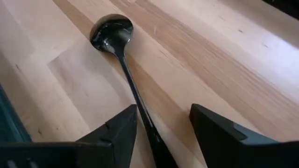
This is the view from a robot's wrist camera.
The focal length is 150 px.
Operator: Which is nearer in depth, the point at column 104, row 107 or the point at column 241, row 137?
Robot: the point at column 241, row 137
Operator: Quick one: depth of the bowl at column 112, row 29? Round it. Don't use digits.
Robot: twelve centimetres
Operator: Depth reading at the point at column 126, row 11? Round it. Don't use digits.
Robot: fourteen centimetres
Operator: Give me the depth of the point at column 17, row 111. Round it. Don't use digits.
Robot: twelve centimetres
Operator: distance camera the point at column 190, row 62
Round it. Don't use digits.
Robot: twelve centimetres
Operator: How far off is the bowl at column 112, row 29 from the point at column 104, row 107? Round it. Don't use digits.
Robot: six centimetres
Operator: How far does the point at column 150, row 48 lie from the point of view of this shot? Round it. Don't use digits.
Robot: thirteen centimetres
